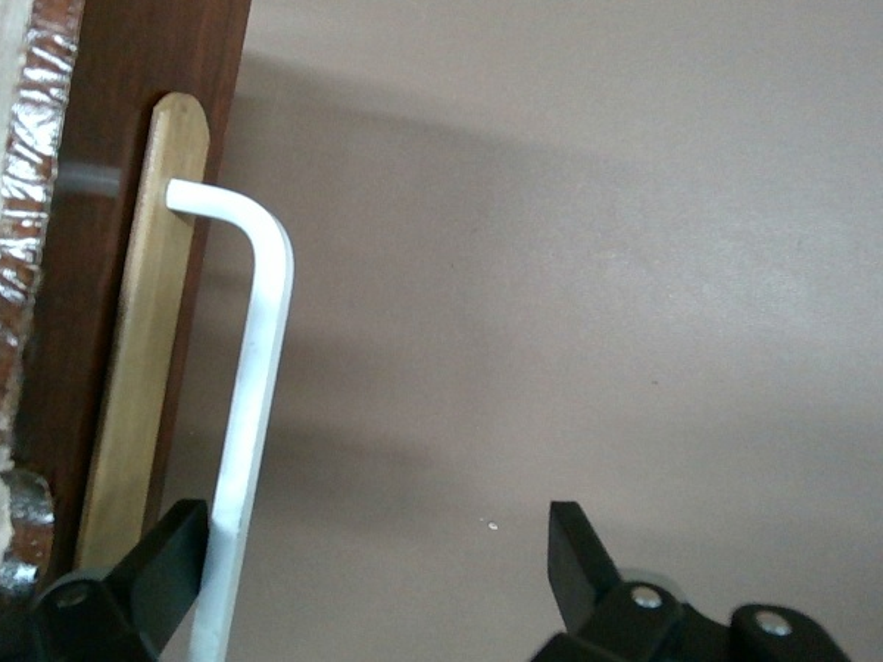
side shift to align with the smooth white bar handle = 4.4 centimeters to the left
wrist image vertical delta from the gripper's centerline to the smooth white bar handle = 9.2 centimeters up
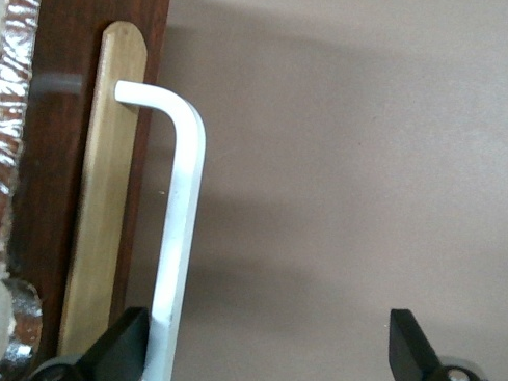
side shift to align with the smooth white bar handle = 2.4 centimeters to the left
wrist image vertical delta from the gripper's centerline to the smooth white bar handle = 8.0 centimeters up
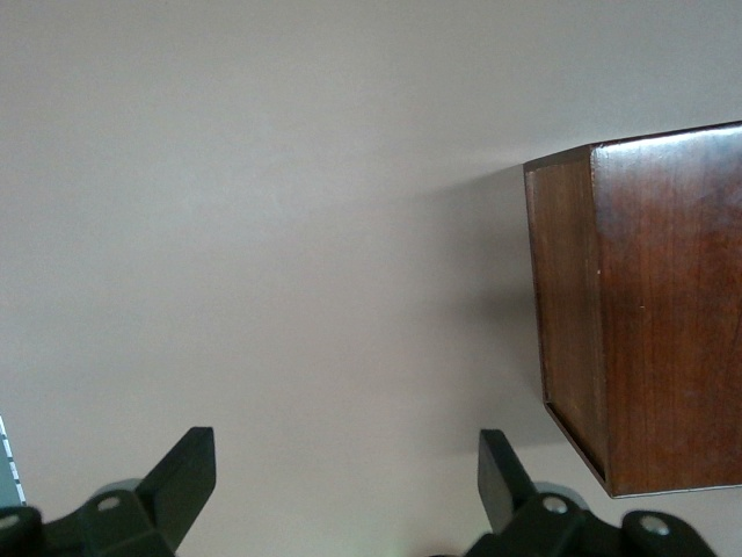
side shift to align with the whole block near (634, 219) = 24.0 centimeters to the right
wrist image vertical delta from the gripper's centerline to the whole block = 9.8 centimeters up
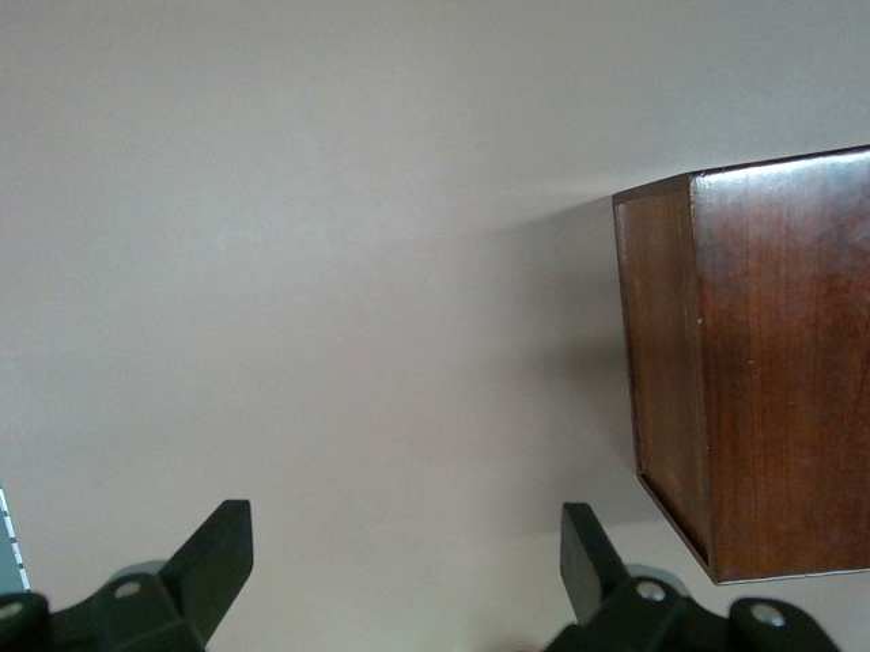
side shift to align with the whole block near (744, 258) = 24.2 centimeters to the right
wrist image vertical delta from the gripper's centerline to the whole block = 9.7 centimeters up
